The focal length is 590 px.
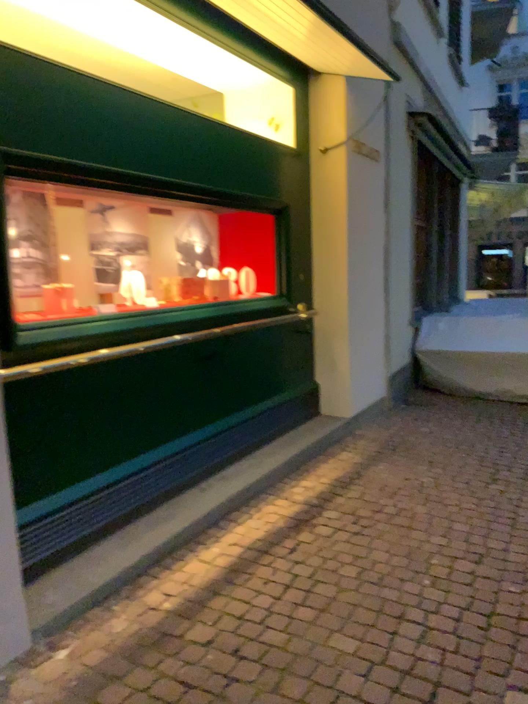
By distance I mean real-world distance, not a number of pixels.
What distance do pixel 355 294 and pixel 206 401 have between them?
1902mm

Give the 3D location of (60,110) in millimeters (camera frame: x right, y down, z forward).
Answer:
(-879, -1018, 2545)

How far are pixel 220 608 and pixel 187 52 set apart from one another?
10.9 feet

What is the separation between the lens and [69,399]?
265 cm

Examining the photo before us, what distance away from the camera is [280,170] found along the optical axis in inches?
177

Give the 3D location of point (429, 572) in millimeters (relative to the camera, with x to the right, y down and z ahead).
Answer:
(773, 1060, 2727)

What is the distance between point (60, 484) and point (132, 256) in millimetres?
1658

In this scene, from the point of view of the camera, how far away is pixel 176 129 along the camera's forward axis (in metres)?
3.25

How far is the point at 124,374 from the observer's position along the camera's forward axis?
2.97m

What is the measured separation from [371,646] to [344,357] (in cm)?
292

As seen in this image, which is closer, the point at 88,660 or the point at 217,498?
the point at 88,660

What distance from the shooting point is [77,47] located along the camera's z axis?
330cm

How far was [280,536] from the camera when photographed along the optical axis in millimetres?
3047

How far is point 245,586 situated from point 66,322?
4.81 feet

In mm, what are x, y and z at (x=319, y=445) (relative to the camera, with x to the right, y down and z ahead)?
(428, 772, 4465)

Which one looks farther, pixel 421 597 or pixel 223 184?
pixel 223 184

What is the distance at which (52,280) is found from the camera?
3.17m

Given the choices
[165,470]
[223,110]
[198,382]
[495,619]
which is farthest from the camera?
[223,110]

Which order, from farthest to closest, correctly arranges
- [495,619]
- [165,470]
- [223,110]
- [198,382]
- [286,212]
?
[286,212] > [223,110] > [198,382] > [165,470] > [495,619]

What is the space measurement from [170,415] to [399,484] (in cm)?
159

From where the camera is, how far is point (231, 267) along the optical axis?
4.62 metres

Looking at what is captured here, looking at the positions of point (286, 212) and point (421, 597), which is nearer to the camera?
point (421, 597)

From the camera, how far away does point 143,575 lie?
262cm
